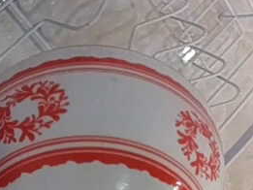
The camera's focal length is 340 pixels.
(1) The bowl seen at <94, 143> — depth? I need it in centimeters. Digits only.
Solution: 9.5
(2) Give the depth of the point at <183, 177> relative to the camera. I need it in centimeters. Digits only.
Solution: 10.1
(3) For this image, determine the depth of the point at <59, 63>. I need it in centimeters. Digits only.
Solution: 11.1
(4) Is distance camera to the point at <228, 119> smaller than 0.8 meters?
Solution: yep
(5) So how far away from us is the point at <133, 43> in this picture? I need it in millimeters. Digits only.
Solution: 324
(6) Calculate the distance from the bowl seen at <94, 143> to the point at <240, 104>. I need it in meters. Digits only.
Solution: 0.336
